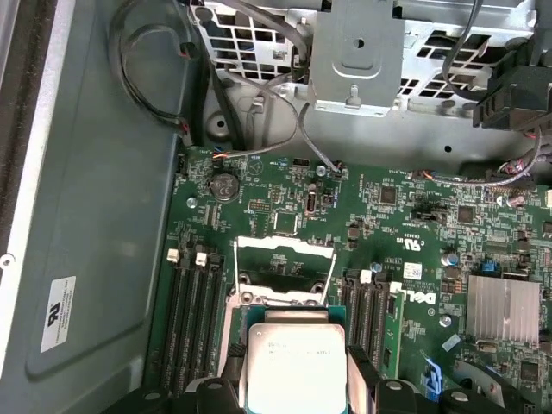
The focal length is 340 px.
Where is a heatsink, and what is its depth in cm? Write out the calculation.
Location: (503, 305)
Edge pixels: (501, 339), (506, 279)
Size in the image = sqrt((506 - 501)^2 + (339 - 279)^2) = 60 px
Physical size ≈ 4.1 cm
Distance from the camera = focal length * physical size / size in the image = 340 * 4.1 / 60 = 23.2 cm
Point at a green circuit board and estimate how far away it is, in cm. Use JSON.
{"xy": [395, 219], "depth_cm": 25.3}
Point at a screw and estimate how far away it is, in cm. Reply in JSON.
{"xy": [192, 202], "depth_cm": 25.8}
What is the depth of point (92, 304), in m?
0.173
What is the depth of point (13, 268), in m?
0.107
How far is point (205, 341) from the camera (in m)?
0.245
